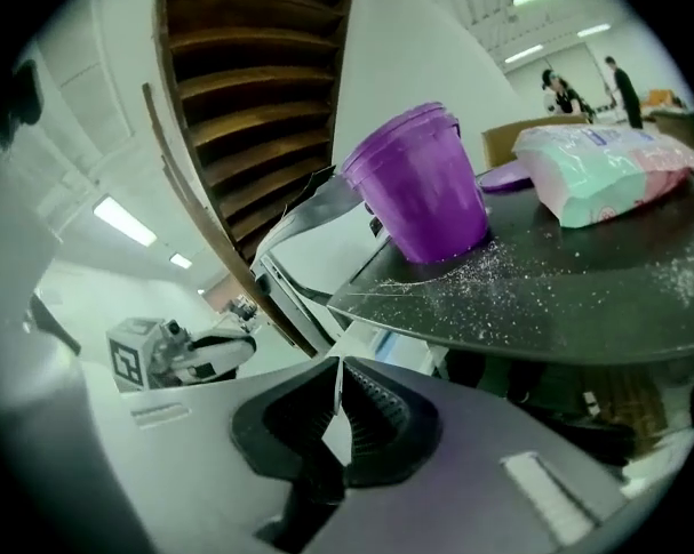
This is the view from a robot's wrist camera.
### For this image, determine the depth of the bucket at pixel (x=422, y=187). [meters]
0.16

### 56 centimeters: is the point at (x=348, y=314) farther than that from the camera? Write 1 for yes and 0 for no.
0

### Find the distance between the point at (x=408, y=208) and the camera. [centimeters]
18

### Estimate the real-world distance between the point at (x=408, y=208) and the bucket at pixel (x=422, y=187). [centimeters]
3

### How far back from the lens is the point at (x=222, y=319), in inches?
144

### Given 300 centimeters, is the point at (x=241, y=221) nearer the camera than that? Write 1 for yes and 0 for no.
1

